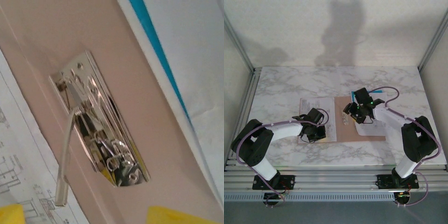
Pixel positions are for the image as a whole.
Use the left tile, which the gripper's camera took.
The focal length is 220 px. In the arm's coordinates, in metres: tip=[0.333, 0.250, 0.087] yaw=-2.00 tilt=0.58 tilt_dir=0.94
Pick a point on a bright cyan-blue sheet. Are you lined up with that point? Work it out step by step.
Bright cyan-blue sheet: at (158, 54)
Going straight down, the gripper lands at: (140, 157)
Error right in the picture ≈ 0.006 m
Error up in the picture ≈ 0.066 m
Picture right, in the arm's axes = (cos(yaw), sin(yaw)) = (cos(-2.00), sin(-2.00)) = (-0.416, -0.909)
Picture up, in the arm's axes = (-sin(yaw), cos(yaw)) = (0.909, -0.416)
Move = error right × picture right + error up × picture up = 0.006 × (-0.416, -0.909) + 0.066 × (0.909, -0.416) = (0.057, -0.033) m
Goal = tip + move = (0.333, 0.250) + (0.057, -0.033) = (0.390, 0.217) m
Distance to move = √(0.057² + (-0.033)²) = 0.066 m
Lined up (within 0.02 m)? 0.066 ≥ 0.02, so no
